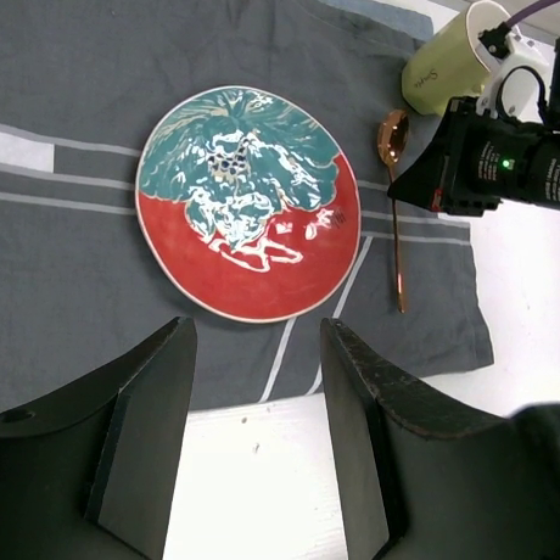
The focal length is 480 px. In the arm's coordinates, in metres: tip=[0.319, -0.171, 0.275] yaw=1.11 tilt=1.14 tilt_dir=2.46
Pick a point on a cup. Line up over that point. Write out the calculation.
Cup: pixel (447, 70)
Where the gripper would land: (126, 353)
Error right in the image ≈ 0.287 m
Error up in the image ≈ 0.284 m
Image right, in the arm's axes = (cos(yaw), sin(yaw)) = (cos(1.11), sin(1.11)) = (0.445, 0.896)
Image up, in the arm's axes = (-sin(yaw), cos(yaw)) = (-0.896, 0.445)
Move = error right × image right + error up × image up = 0.287 × (0.445, 0.896) + 0.284 × (-0.896, 0.445) = (-0.127, 0.384) m
Goal = tip + move = (0.319, -0.171) + (-0.127, 0.384) = (0.192, 0.213) m
Length of the move = √((-0.127)² + 0.384²) = 0.404 m
Lined up before moving (within 0.02 m)? 0.404 ≥ 0.02, so no
